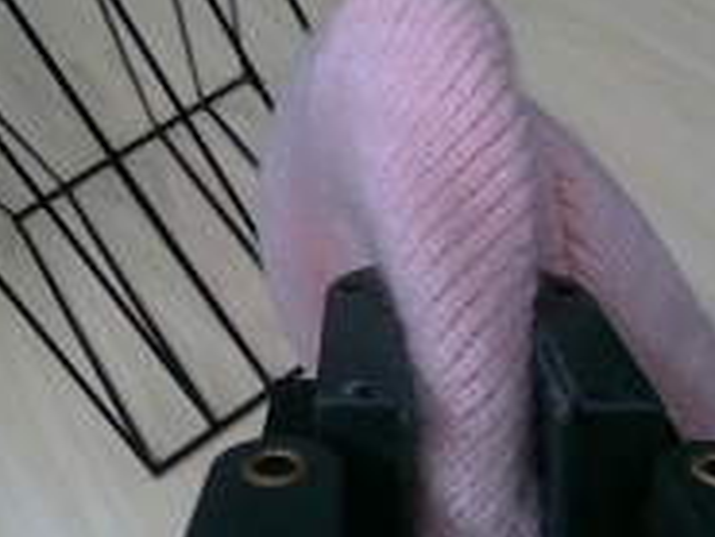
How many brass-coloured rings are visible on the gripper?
Two brass-coloured rings are visible.

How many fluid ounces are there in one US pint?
16 fluid ounces

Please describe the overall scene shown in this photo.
A dark gripper holds a folded piece of pink knitted fabric between its two jaws. A black wire frame stands to the left, and a pale surface with a faint wood-like grain lies beneath.

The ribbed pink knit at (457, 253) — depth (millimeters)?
Around 92 mm.

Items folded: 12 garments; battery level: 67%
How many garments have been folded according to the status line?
12 garments

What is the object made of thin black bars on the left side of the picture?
A black wire basket or rack

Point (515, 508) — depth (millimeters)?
That's 87 mm.

